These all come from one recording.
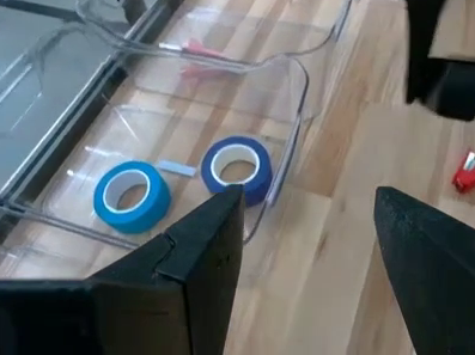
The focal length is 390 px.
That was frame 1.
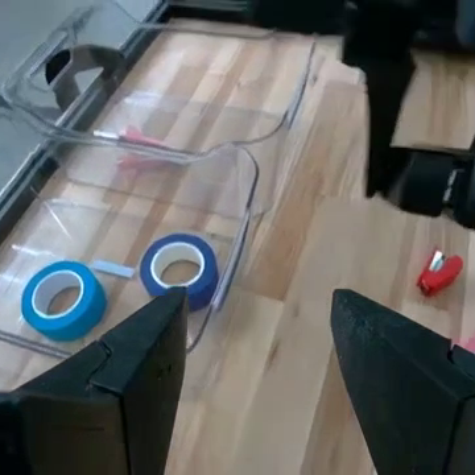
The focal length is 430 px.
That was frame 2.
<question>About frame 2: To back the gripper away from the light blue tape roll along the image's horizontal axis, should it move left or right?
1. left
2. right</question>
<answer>2.</answer>
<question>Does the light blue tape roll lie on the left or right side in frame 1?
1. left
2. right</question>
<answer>1.</answer>
